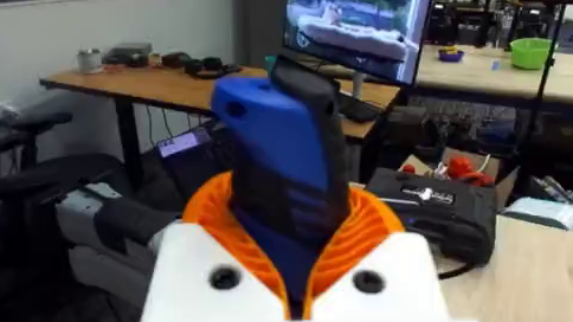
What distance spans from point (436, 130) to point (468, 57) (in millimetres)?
523

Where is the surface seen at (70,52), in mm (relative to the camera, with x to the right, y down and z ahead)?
(-1161, -583, 2307)

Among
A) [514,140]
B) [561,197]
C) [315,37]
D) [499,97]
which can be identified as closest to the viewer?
[561,197]

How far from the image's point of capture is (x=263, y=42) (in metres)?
3.502

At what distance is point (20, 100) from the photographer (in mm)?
2118

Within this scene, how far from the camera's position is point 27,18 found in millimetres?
2078

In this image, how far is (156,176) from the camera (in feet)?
9.136

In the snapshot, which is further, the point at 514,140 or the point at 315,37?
the point at 514,140

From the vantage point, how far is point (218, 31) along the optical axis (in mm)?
3396

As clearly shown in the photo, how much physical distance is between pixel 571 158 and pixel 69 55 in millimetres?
2598

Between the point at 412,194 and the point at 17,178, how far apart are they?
1.213m

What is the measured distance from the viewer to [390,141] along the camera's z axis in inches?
112.60

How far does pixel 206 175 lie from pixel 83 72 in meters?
1.428

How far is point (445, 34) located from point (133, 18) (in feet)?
6.569

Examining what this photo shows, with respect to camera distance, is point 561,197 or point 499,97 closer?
point 561,197

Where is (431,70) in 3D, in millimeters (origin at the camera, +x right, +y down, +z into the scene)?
(754, -472, 2256)

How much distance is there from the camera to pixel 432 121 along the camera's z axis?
9.470ft

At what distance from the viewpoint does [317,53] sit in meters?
1.720

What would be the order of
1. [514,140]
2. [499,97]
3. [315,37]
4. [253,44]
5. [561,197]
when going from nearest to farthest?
[561,197]
[315,37]
[499,97]
[514,140]
[253,44]

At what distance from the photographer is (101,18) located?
7.970ft

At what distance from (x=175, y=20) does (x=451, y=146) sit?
6.612 feet

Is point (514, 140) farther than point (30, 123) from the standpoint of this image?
Yes

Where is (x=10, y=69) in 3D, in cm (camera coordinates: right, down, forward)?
(-132.2, -43.9, 204.9)
